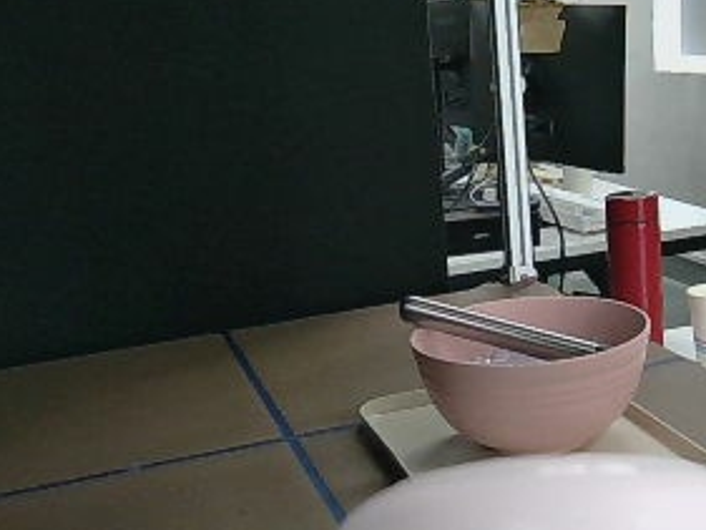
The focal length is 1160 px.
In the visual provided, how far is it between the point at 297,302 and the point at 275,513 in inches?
23.08

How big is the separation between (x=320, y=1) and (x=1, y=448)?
634 mm

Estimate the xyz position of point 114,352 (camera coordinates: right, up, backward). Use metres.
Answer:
(-0.274, -0.102, -1.376)

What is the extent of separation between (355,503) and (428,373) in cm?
11.6

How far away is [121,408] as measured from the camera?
1.18m

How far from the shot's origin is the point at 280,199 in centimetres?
142.6

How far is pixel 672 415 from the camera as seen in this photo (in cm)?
98.4

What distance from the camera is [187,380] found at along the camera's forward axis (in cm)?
124.6

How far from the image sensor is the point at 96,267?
1.38 meters

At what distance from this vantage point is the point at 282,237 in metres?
1.43

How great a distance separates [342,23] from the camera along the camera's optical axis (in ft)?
4.63

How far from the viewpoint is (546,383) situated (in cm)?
84.9

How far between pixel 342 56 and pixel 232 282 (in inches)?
11.96

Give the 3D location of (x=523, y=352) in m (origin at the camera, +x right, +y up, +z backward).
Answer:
(0.140, -0.072, -0.940)

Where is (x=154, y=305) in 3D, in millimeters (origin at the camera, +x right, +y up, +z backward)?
(-233, -48, -1405)

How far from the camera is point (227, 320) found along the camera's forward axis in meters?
1.43

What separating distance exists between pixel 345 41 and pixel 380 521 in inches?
52.08

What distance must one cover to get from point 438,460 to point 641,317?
204 mm
